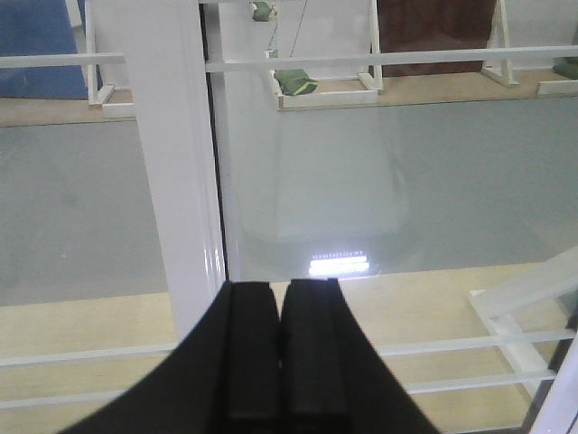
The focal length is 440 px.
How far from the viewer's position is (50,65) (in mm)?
465

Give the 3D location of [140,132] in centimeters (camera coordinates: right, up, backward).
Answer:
(-15.3, 7.2, -49.0)

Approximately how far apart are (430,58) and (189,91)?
0.263m

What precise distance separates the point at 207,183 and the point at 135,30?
18.1cm

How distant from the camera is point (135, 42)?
0.448 m

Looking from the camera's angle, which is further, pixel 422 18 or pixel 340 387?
pixel 422 18

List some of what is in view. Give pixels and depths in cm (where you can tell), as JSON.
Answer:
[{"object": "door glass", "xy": [388, 181]}, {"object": "white stile", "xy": [170, 181], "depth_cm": 52.3}]

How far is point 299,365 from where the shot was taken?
0.270ft

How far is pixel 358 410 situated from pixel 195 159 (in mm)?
454

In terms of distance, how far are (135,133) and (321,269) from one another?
0.316 m

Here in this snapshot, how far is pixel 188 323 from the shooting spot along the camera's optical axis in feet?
2.133

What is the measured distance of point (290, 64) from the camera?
475 mm

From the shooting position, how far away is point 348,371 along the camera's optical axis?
0.082m

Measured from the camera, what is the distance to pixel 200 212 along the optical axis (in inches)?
21.63

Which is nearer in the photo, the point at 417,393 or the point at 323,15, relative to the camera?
the point at 323,15

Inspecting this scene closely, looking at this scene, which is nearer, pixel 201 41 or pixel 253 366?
pixel 253 366

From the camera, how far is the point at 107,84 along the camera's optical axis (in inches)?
18.76

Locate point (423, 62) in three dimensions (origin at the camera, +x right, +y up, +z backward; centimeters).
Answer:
(15.6, 14.9, -49.3)
